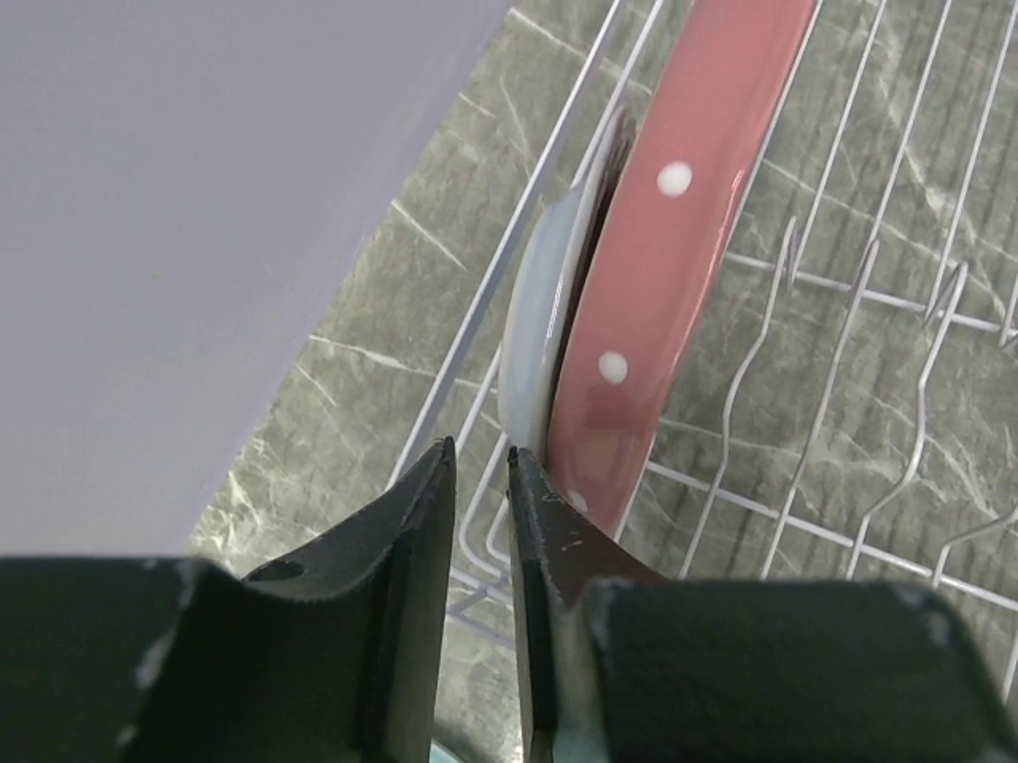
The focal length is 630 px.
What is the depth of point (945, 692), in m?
0.030
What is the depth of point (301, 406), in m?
0.337
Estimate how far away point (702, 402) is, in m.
0.300
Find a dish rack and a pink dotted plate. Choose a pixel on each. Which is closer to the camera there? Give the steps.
Dish rack: at (948, 329), depth ≈ 29.0 cm
Pink dotted plate: at (670, 221), depth ≈ 12.4 cm
Compare the depths: 12.4 < 29.0
Closer: pink dotted plate
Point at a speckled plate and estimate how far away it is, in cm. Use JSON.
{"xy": [552, 258], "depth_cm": 15.8}
